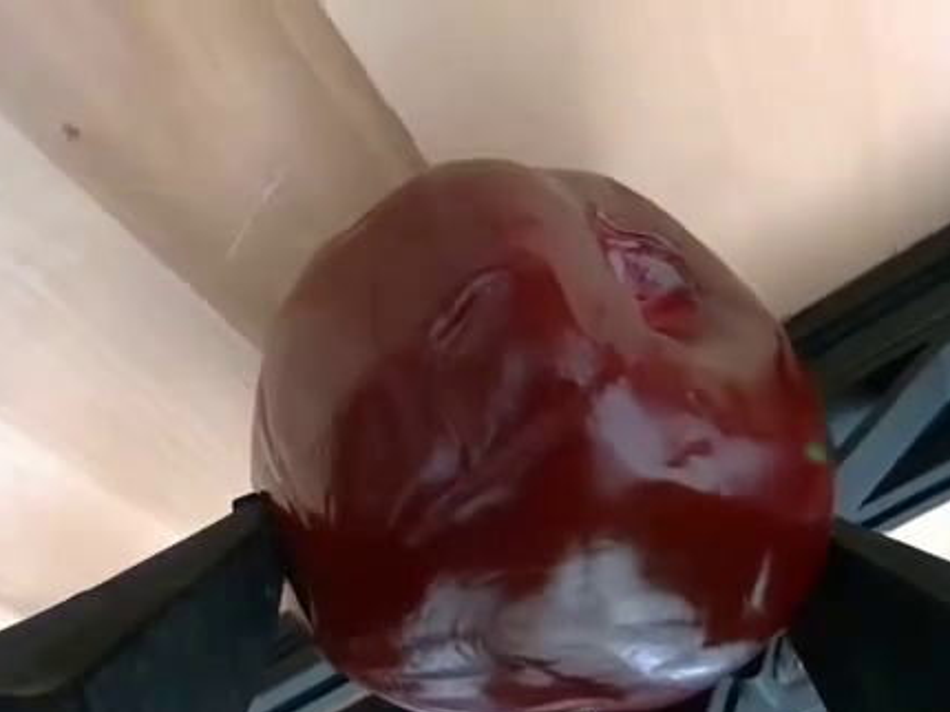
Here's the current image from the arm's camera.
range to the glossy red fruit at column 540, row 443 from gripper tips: 4 cm.
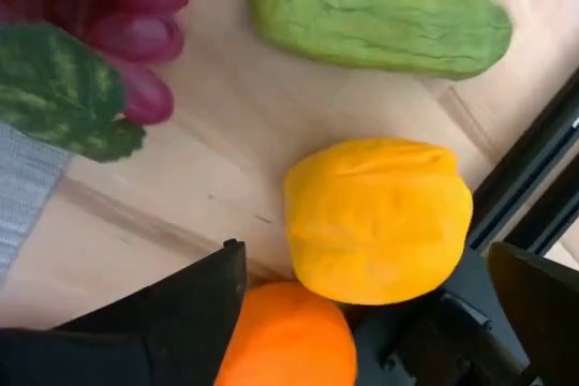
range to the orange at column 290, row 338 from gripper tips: 8 cm.
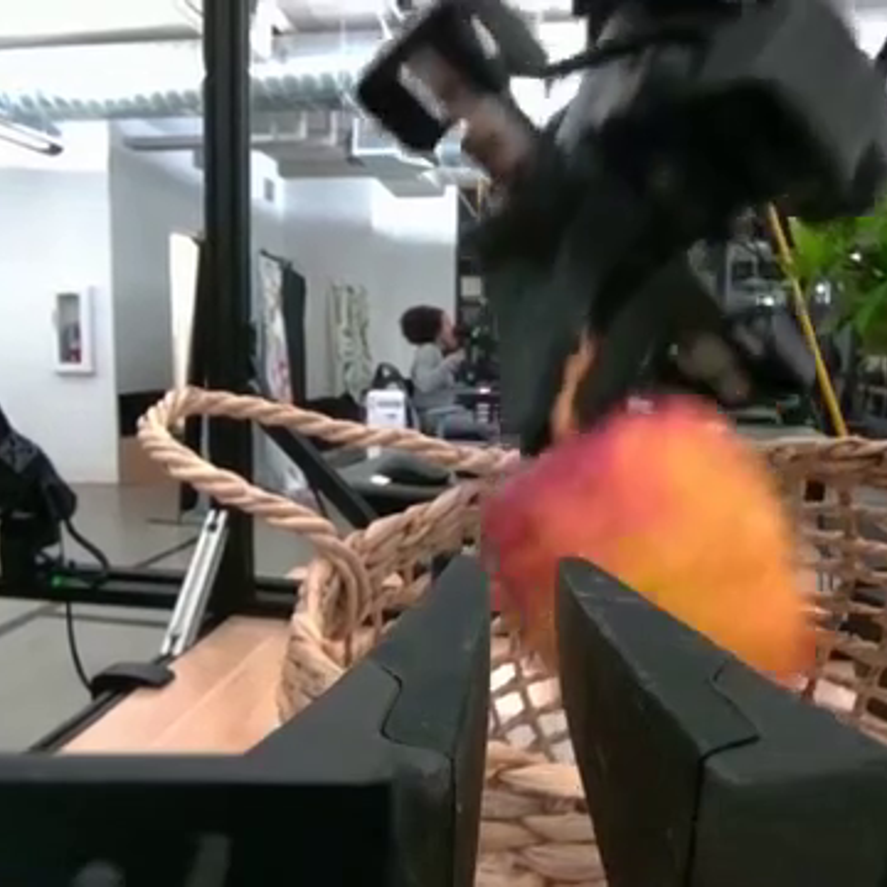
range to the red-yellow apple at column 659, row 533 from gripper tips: 8 cm.
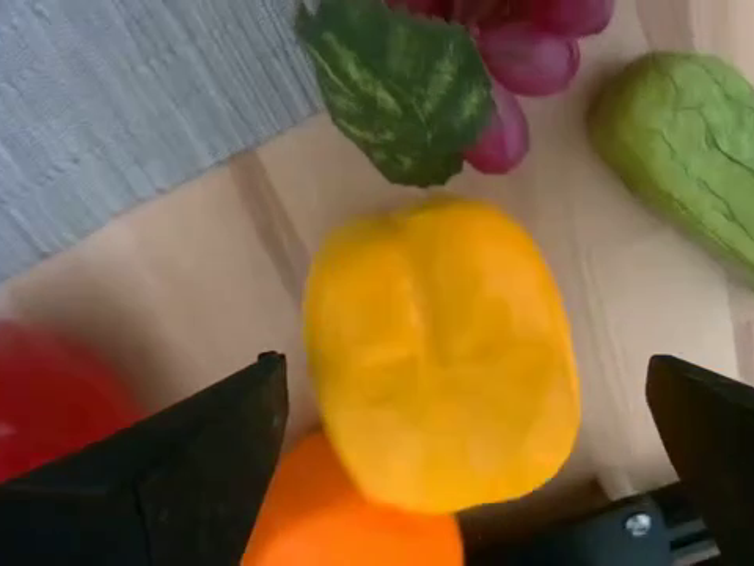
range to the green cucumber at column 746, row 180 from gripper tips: 9 cm.
